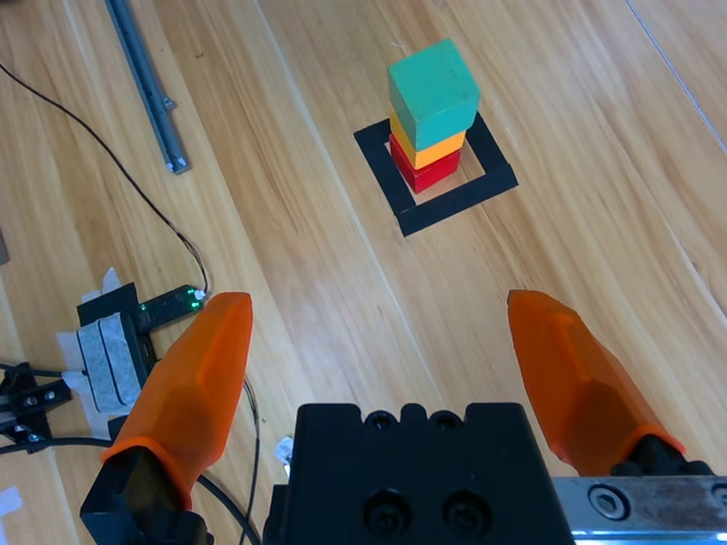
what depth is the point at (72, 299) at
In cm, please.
38.7 centimeters, roughly.

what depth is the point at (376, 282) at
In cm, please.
36.2 centimeters, roughly.

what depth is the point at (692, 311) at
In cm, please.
33.3 centimeters, roughly.

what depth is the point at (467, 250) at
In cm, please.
35.8 centimeters, roughly.

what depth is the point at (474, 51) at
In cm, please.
38.1 centimeters, roughly.

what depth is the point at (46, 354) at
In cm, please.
38.2 centimeters, roughly.

